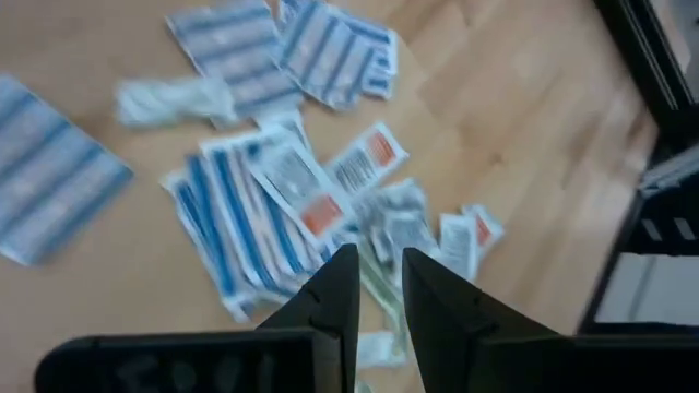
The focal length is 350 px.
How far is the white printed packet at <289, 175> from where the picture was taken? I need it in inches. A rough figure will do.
8 in
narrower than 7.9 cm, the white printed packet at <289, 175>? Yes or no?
yes
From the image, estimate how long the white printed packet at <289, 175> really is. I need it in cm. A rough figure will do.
6 cm
